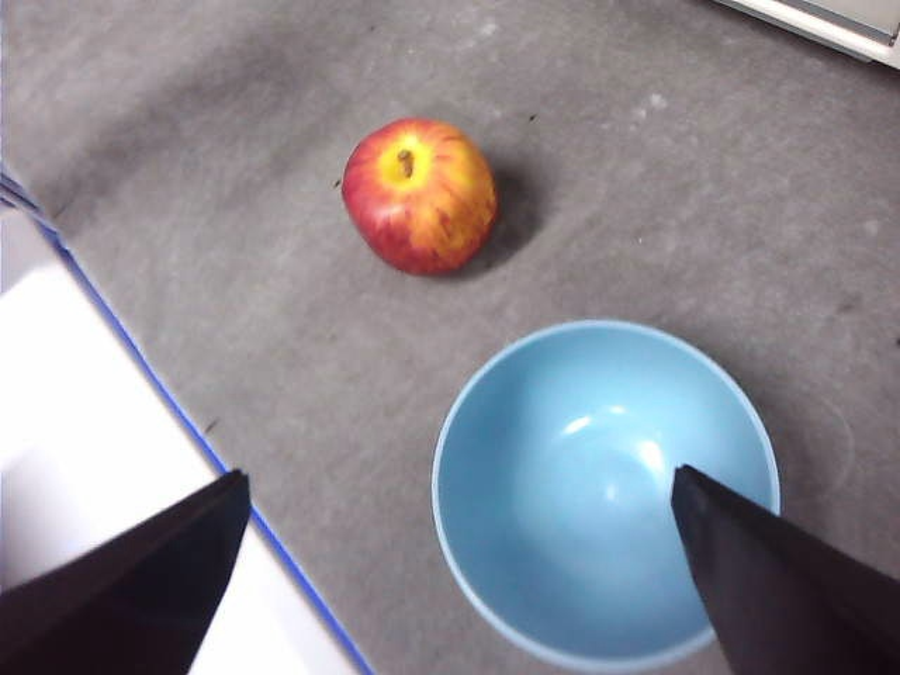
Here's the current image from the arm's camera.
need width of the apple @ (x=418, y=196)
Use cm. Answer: 6.9cm.
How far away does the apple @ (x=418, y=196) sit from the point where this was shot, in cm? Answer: 29.6cm.
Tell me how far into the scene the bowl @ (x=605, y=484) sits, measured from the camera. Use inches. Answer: 10.9in.
